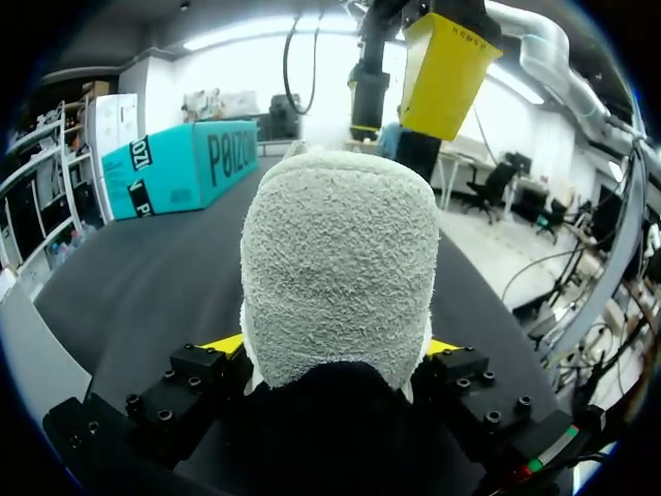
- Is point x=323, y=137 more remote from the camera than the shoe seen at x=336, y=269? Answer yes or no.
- Yes
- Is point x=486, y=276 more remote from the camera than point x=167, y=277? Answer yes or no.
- Yes
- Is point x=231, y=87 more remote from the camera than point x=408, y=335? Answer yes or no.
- Yes
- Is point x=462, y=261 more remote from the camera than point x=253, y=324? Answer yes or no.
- Yes
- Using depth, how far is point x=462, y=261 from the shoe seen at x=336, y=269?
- Best guess: 9.3 inches.
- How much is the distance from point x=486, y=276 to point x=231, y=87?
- Somewhere around 149.3 inches.
